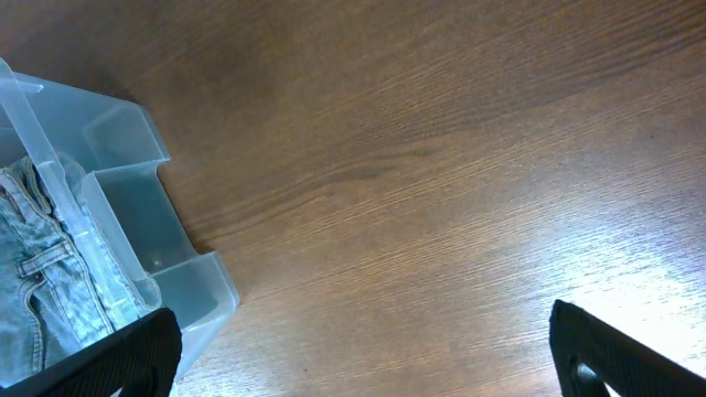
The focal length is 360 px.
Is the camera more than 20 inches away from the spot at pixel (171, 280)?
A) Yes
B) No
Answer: B
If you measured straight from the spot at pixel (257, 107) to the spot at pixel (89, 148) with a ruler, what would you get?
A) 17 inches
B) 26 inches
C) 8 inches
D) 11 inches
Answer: C
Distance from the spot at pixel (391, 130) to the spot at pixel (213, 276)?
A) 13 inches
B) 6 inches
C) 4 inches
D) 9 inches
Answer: D
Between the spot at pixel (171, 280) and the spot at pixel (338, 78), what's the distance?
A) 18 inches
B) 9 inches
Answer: B
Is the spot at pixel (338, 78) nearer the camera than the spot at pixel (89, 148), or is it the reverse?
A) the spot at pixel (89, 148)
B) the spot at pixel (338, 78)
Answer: B
